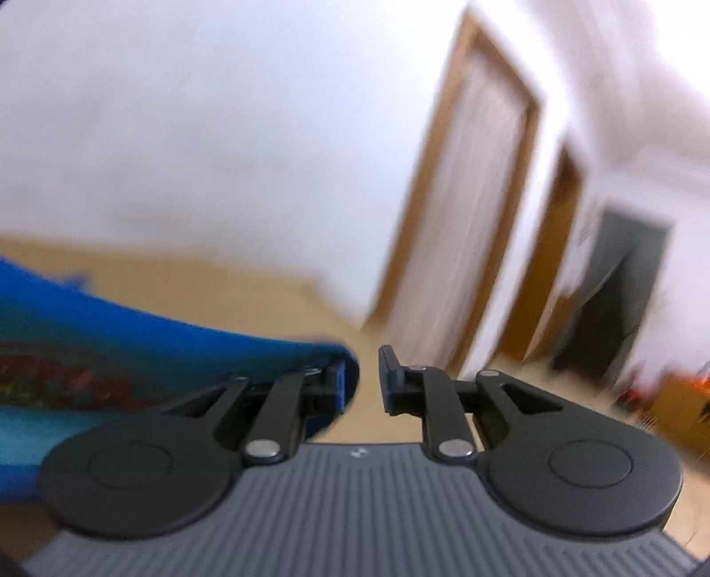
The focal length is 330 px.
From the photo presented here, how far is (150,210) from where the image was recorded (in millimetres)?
638

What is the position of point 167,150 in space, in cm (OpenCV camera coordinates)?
(-44.9, -35.9, 60.3)

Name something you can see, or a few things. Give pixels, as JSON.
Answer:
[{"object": "lifted blue garment", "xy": [132, 355]}]

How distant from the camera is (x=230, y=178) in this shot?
72.6 centimetres

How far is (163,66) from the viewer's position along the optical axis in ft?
1.633

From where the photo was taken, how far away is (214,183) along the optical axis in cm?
70.6

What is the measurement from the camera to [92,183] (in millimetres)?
523

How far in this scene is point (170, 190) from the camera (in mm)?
649

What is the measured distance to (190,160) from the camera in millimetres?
647

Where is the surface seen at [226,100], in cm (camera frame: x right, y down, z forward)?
(-32.1, -48.9, 62.7)

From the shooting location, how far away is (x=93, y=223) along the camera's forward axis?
558 millimetres
